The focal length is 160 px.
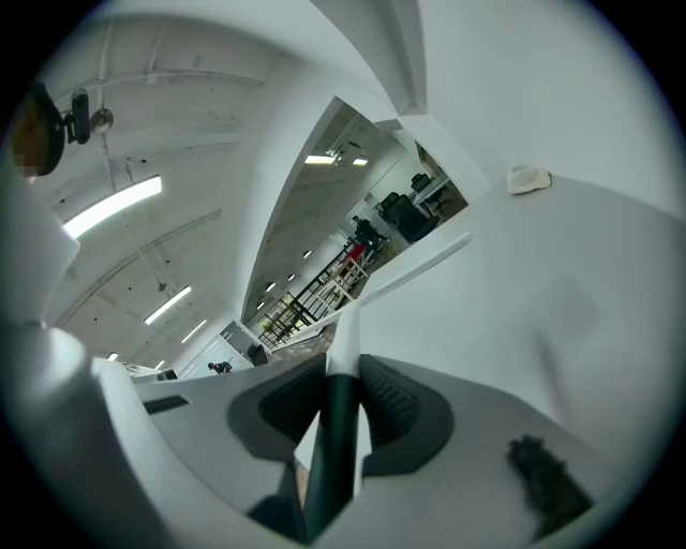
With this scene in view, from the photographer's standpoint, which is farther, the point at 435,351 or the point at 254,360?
the point at 254,360

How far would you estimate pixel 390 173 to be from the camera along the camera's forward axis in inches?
173.63

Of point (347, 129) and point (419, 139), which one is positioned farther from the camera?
point (347, 129)

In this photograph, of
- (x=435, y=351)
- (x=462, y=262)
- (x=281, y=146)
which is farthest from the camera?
(x=281, y=146)

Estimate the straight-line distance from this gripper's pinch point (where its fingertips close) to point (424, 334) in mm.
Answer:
295

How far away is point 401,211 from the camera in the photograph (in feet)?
7.837

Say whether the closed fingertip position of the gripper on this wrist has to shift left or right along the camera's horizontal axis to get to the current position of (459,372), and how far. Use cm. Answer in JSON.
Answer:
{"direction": "right", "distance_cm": 18.2}

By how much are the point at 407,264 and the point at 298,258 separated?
4.470m

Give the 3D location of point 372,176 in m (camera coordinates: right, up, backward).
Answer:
(0.848, 3.194, -4.623)

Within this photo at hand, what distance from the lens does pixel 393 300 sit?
57.4 cm

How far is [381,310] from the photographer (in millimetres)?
596

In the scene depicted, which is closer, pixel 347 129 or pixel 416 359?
pixel 416 359

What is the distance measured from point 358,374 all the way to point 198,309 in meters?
6.427

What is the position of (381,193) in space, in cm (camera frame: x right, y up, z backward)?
(114.8, 271.2, -485.9)

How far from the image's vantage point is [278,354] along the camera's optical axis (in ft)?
15.918

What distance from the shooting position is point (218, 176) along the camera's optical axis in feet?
6.579

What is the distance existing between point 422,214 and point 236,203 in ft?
10.453

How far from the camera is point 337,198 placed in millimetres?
4762

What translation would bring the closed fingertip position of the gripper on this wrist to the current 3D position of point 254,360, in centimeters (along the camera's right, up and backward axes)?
(-163.2, -145.9, -238.6)

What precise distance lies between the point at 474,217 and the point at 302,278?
4955mm

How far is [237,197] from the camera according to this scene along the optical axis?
7.599ft

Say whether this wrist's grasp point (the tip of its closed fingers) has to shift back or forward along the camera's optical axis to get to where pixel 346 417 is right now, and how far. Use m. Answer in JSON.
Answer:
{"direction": "back", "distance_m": 0.031}

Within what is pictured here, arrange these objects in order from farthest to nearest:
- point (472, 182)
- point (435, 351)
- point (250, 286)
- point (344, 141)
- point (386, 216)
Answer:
point (250, 286)
point (344, 141)
point (386, 216)
point (472, 182)
point (435, 351)

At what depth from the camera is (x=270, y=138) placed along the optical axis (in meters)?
1.515

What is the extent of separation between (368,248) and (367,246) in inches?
3.10

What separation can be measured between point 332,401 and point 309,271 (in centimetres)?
513.6

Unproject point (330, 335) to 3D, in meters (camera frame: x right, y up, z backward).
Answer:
(-0.303, -1.173, -3.134)
